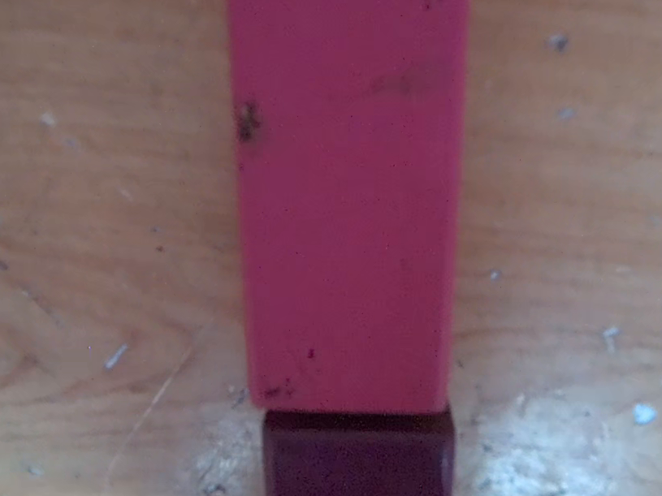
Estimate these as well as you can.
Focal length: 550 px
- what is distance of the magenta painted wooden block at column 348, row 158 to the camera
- ~0.070 meters.
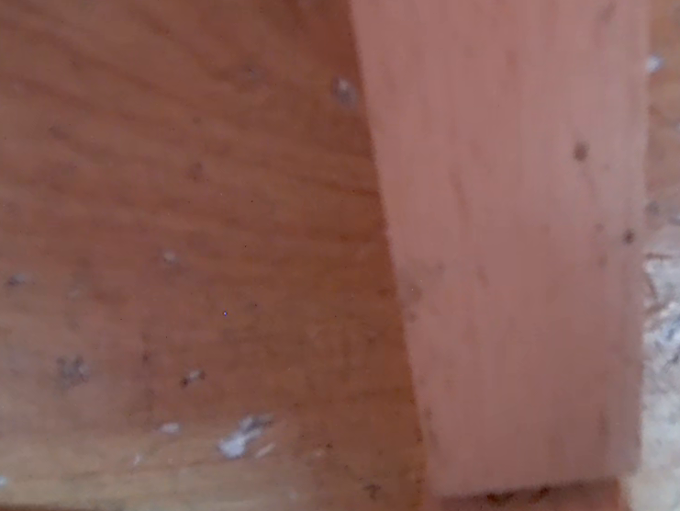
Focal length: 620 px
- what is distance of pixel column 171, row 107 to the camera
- ~0.073 meters.
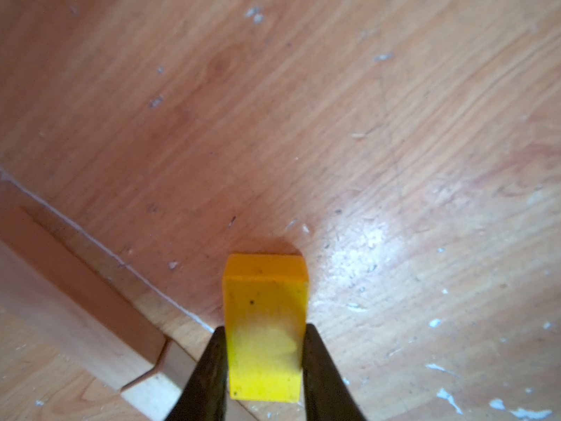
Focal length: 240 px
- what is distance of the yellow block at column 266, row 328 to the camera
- ~0.085 meters.
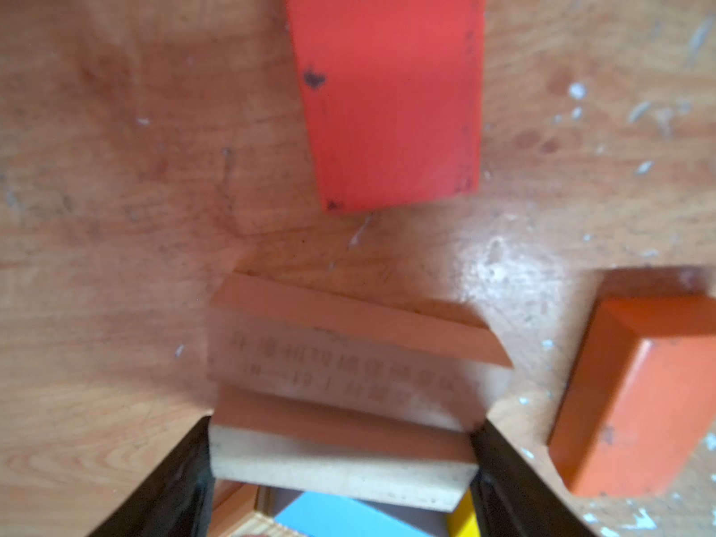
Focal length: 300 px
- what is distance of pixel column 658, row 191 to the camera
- ~0.071 meters.
